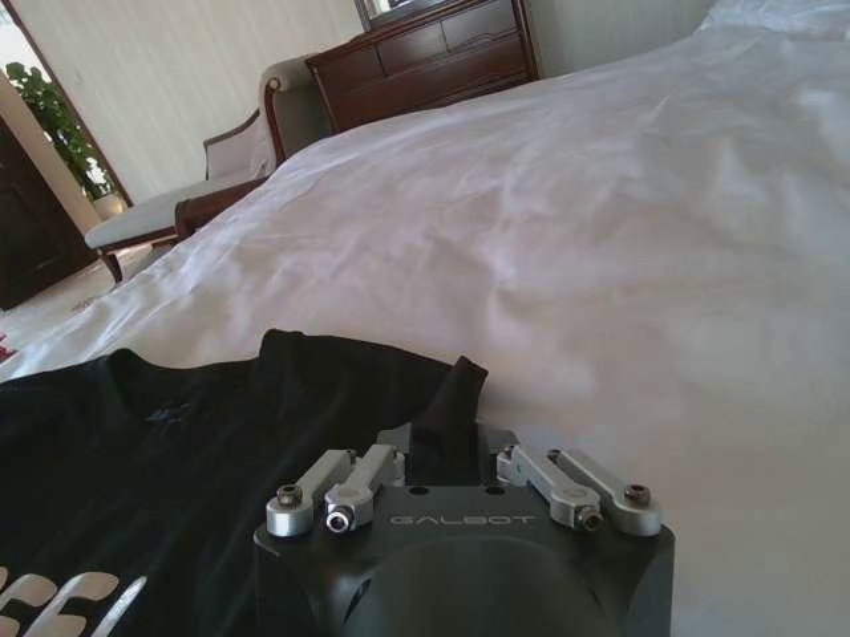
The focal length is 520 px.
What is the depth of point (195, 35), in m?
3.283
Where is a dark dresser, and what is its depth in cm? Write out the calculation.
Position in the image: (456, 49)
Endpoints: (319, 85), (529, 30)
Apparent size = √((529 - 319)² + (85 - 30)²) = 217 px
True size ≈ 111.7 cm
Distance from the camera = focal length · true size / apparent size = 520 · 111.7 / 217 = 267.7 cm
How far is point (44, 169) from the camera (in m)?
4.332
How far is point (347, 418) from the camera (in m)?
0.330
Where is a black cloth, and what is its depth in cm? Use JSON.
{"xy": [142, 470], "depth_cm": 34.9}
